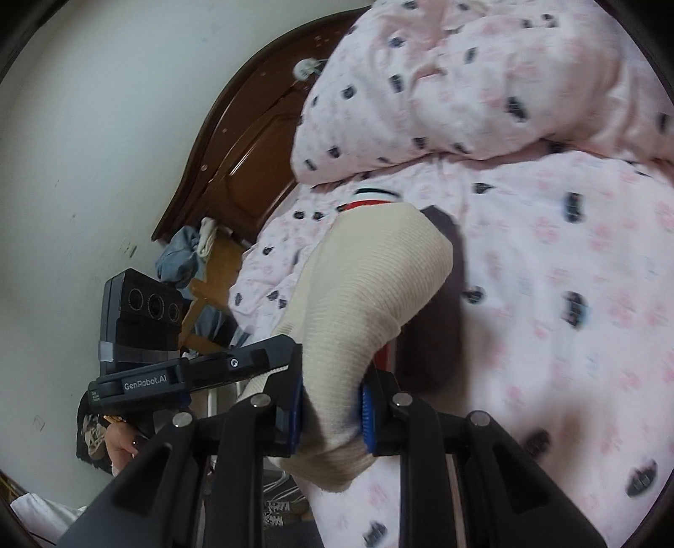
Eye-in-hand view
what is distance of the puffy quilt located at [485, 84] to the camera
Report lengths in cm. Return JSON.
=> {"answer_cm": 20.2}
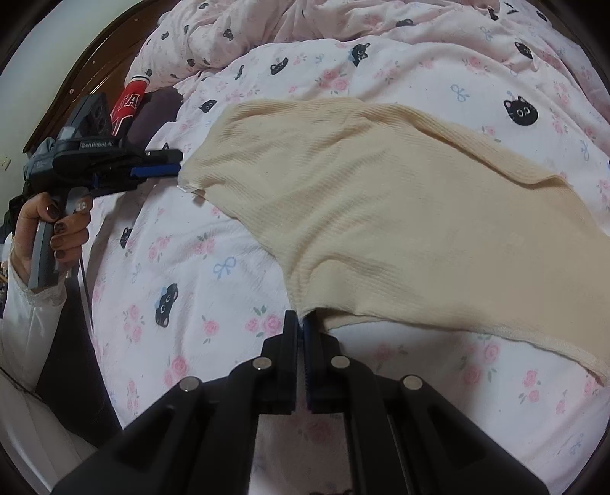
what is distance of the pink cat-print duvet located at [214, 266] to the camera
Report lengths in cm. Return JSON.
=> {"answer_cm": 15.0}
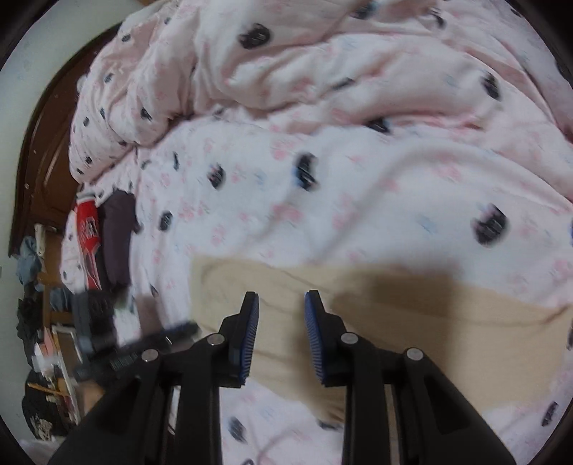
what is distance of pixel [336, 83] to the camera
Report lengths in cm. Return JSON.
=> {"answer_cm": 15.4}
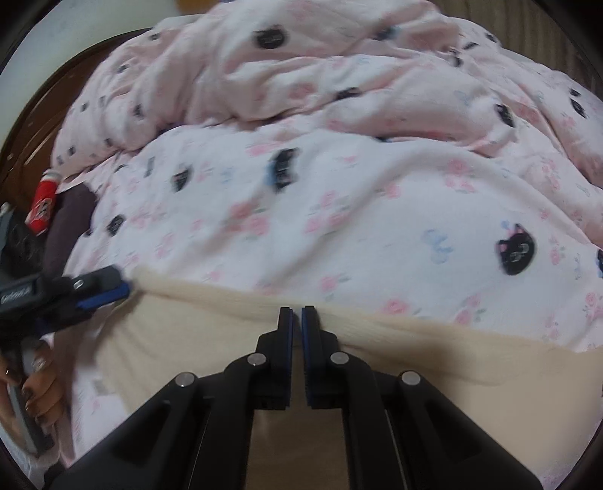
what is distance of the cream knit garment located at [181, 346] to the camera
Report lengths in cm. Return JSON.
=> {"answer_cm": 13.2}
